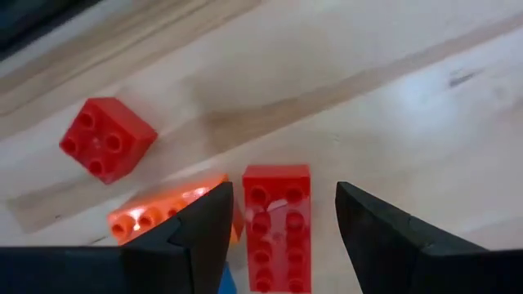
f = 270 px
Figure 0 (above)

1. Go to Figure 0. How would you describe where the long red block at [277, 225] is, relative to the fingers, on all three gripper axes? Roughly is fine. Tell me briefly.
I'd say 4mm to the left, 15mm down and 1mm forward.
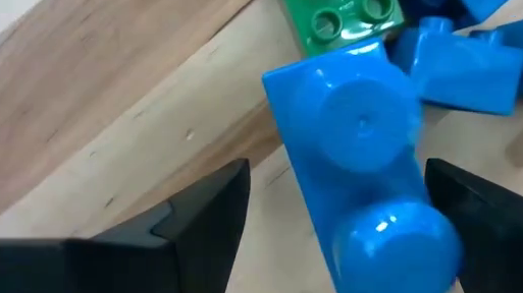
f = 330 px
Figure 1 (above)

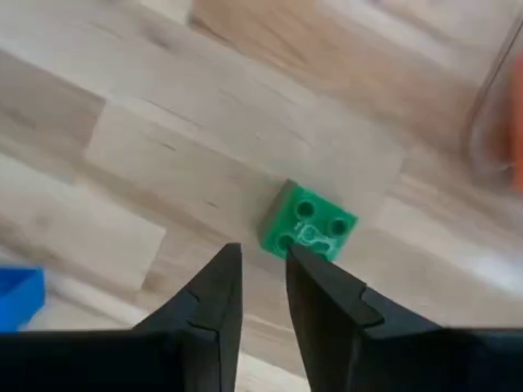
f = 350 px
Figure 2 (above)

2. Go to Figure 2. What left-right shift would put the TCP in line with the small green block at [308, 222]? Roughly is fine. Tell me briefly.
Close to 22mm to the right.
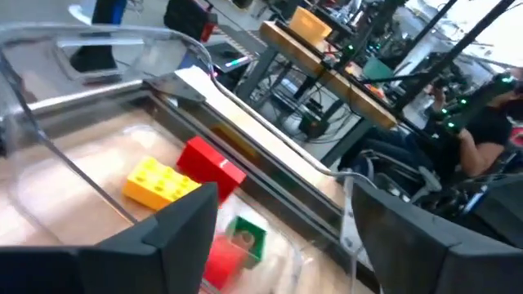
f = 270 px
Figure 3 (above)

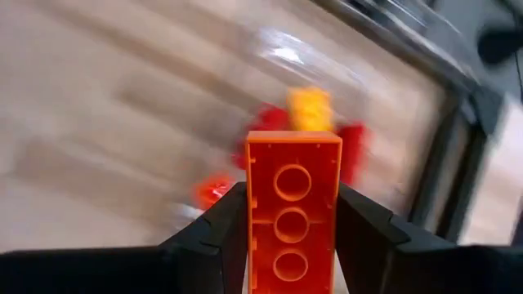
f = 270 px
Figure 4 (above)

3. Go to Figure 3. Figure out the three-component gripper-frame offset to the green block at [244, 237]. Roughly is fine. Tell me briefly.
Should be 26mm to the left, 93mm down and 91mm forward.
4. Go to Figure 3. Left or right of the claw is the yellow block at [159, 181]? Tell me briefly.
My answer: left.
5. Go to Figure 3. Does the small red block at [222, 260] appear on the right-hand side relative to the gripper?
No
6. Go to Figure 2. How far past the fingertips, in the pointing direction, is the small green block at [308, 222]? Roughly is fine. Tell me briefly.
It's 46mm.
